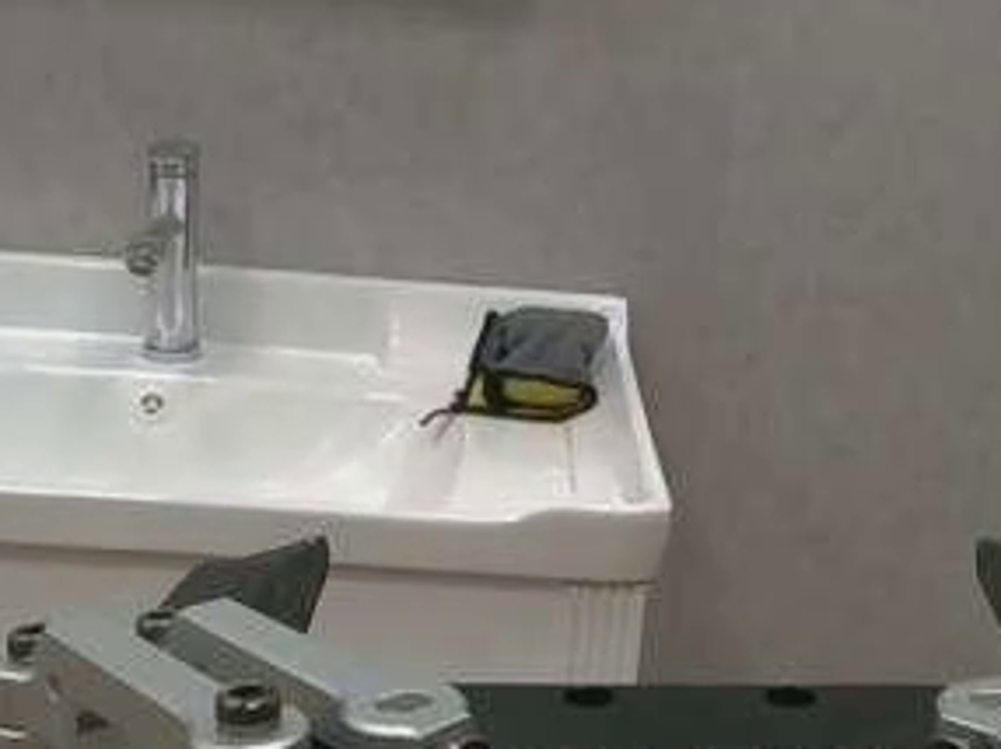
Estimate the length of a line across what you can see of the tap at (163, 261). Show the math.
Actual size ≈ 19.9 cm
Edge pixels: (161, 141), (165, 362)
Size in pixels = √((165 - 161)² + (362 - 141)²) = 221 px
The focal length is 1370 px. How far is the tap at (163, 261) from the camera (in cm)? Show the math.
Distance = focal length · actual size / size in pixels = 1370 · 19.9 / 221 = 123.4 cm
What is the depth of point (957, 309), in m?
1.303
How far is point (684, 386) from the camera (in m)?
1.313
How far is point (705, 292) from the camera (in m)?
1.293
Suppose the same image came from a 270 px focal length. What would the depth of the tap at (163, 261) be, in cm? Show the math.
Distance = focal length · actual size / size in pixels = 270 · 19.9 / 221 = 24.3 cm
